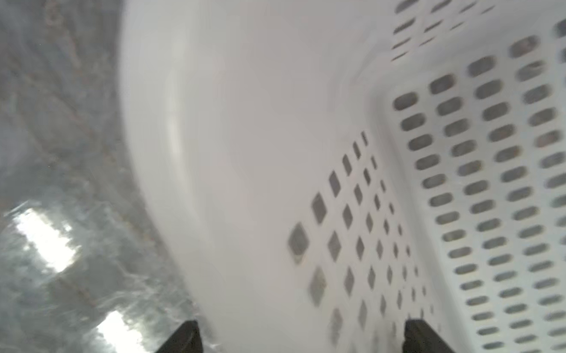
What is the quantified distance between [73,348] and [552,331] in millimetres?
226

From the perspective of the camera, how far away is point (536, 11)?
0.11 metres

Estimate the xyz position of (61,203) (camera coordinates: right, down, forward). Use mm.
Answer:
(-89, 10, 121)

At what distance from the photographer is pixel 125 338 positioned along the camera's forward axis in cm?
13.3

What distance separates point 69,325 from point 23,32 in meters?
0.11

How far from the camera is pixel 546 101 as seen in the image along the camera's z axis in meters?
0.12

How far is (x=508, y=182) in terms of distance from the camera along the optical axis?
0.13 metres

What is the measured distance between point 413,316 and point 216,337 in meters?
0.09

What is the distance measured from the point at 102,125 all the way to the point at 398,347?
0.13 meters

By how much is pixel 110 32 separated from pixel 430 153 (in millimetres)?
144

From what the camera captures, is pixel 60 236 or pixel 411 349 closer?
pixel 411 349

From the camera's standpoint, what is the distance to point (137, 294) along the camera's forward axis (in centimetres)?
13.1

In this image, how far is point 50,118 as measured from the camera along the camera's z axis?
11.6 centimetres

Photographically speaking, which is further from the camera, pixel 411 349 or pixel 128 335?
pixel 128 335

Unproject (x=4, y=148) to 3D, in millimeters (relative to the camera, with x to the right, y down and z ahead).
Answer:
(-106, -10, 116)

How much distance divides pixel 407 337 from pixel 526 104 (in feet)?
0.35

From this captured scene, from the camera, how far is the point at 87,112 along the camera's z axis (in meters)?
0.12

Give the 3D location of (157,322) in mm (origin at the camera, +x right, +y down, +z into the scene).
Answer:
(-56, 62, 134)

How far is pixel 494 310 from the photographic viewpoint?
5.46 inches

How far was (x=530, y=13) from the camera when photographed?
11.0 cm
